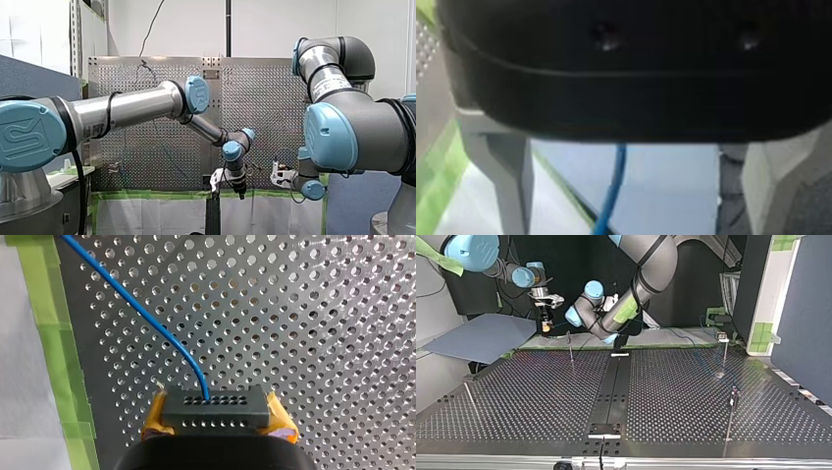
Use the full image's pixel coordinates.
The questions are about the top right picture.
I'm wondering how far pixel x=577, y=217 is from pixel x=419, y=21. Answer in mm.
They're about 308 millimetres apart.

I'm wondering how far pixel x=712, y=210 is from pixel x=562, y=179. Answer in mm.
They're about 394 millimetres apart.

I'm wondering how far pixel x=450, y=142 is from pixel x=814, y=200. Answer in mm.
They're about 447 millimetres apart.

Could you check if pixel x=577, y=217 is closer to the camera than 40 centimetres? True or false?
false

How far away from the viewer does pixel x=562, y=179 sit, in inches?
I'd estimate 32.4 inches.

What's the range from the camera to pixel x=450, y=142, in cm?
It's 58.0 centimetres away.

